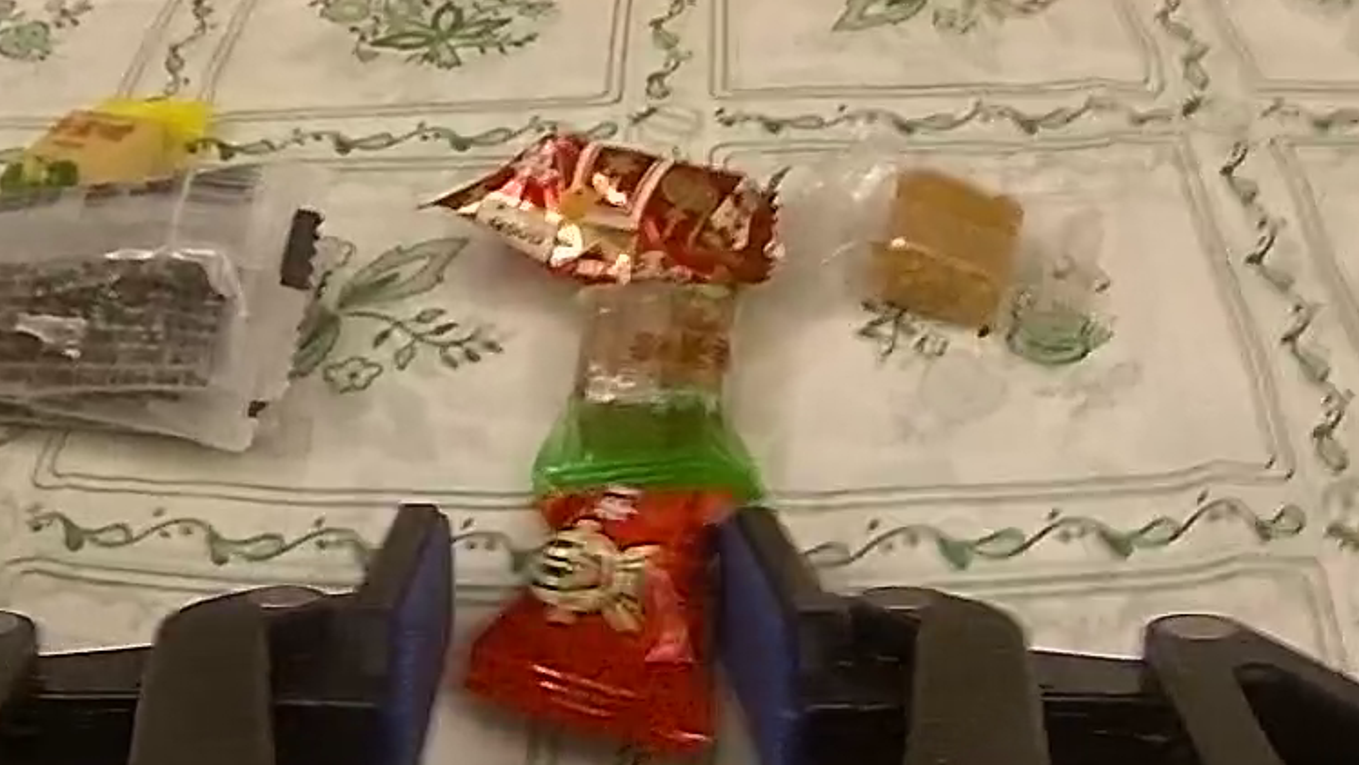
For an arm entering from the left edge of the camera's view, which of the red snack packet at (602, 642) or the brown cube at (945, 248) is first in line?

The red snack packet.

Which way would a fan aimed from the brown cube at (945, 248) at the red snack packet at (602, 642) push the air, left or right as seen by the camera?

Left.

